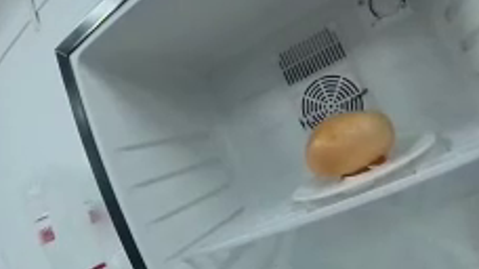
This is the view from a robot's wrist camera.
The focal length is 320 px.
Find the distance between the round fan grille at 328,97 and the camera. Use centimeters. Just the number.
41.5

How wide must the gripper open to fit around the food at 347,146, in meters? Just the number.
0.057

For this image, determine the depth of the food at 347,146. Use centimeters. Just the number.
29.8

